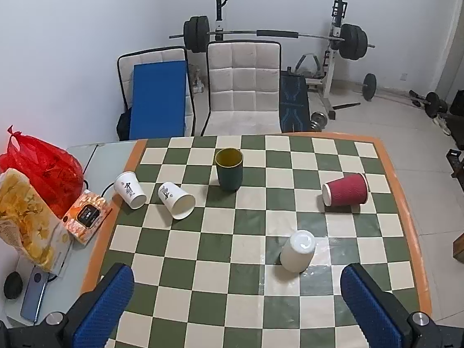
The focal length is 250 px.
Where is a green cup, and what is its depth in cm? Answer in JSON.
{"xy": [229, 169], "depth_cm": 63.1}
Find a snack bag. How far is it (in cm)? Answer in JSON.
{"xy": [21, 220], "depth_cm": 41.7}
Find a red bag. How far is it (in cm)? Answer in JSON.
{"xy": [42, 168], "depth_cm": 56.7}
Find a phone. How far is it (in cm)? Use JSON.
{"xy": [34, 296], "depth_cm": 48.8}
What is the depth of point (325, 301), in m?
0.507
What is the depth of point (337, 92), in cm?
242.5
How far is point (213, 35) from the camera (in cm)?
188.1
